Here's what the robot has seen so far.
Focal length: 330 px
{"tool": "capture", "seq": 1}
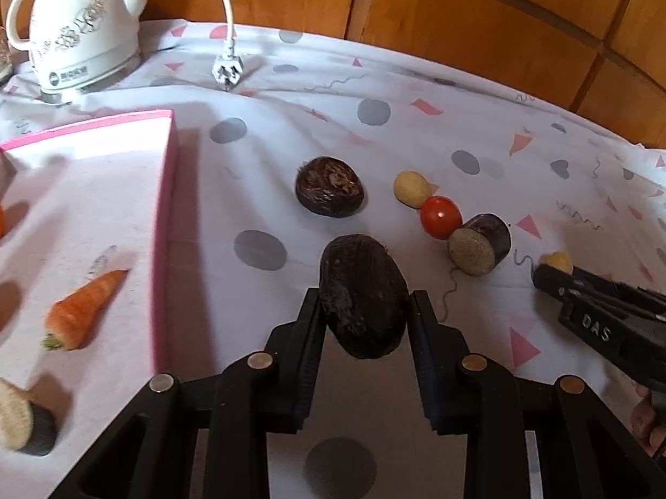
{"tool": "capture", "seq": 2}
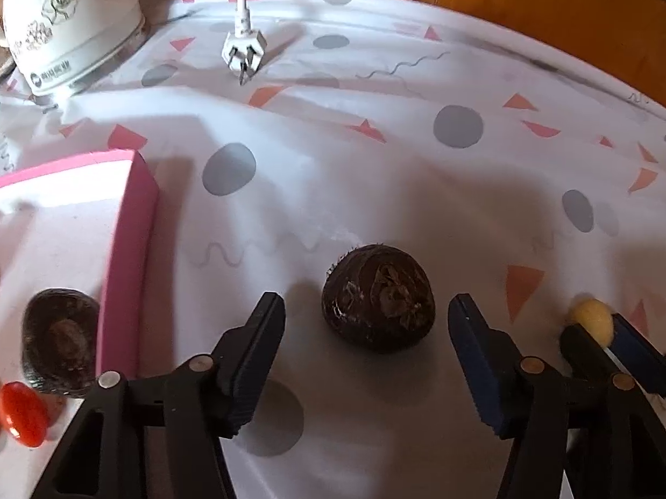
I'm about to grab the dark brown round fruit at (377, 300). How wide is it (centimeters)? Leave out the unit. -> 4.5
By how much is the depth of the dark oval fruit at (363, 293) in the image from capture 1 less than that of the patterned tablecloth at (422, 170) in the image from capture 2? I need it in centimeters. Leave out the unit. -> 8.3
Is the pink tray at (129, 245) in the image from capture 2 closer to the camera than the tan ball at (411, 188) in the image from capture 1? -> yep
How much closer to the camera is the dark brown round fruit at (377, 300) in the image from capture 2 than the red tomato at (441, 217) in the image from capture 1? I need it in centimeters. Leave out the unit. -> 9.8
